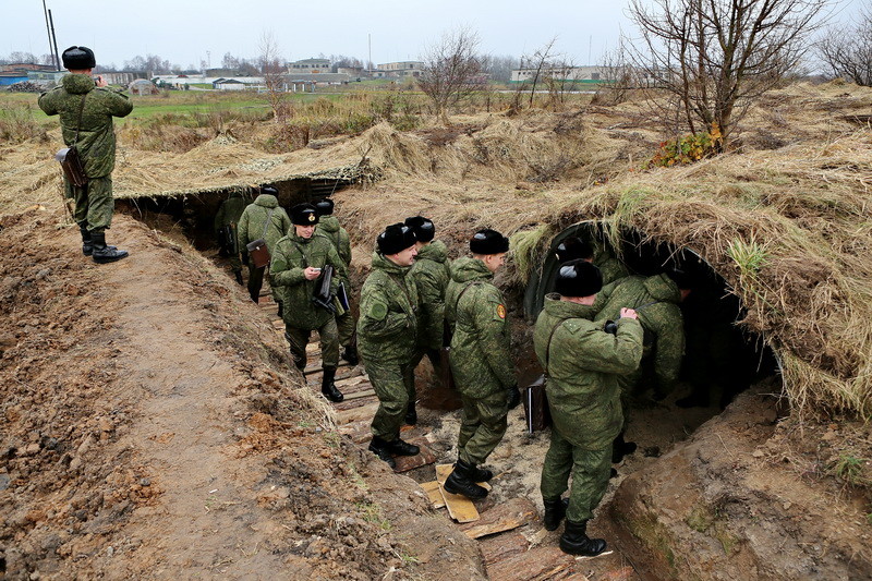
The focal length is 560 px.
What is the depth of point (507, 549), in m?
4.137
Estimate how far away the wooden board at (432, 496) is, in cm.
473.2
